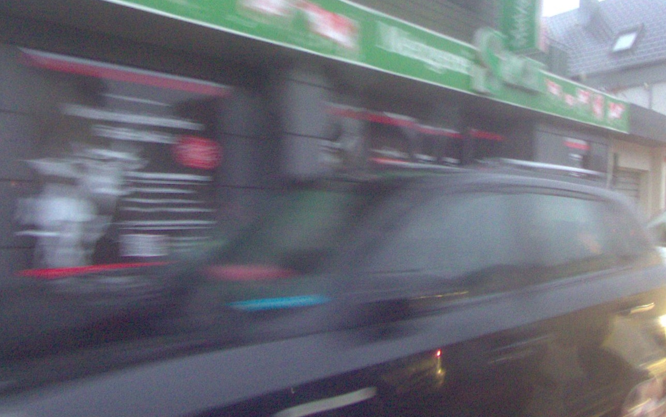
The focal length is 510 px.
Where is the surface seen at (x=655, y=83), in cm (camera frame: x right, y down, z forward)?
(1073, -399, 1634)

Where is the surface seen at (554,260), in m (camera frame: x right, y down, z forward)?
(1.42, 0.32, 3.19)

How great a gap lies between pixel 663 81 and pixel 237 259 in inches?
712

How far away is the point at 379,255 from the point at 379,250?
0.02m

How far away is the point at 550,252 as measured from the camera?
3215mm

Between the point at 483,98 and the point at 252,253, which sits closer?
the point at 252,253

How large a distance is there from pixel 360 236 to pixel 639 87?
1741cm

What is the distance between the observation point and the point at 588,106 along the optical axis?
30.5ft

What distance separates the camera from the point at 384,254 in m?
3.18

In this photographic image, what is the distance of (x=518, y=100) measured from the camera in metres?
7.86

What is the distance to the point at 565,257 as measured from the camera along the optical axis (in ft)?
10.4

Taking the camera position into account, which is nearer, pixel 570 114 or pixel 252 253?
pixel 252 253

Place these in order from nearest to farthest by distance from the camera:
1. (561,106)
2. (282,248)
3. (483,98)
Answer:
(282,248) → (483,98) → (561,106)

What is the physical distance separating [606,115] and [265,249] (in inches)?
357

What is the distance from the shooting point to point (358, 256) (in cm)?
333

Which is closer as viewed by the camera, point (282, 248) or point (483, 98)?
point (282, 248)

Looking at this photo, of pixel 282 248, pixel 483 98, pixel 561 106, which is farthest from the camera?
pixel 561 106

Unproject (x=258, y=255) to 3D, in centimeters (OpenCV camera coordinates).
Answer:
(-42, 26, 297)

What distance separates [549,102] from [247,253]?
707 cm

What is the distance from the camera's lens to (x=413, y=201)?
1931mm

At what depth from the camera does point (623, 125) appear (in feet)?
33.4

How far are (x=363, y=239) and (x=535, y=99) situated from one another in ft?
19.6

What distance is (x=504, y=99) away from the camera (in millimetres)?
7616
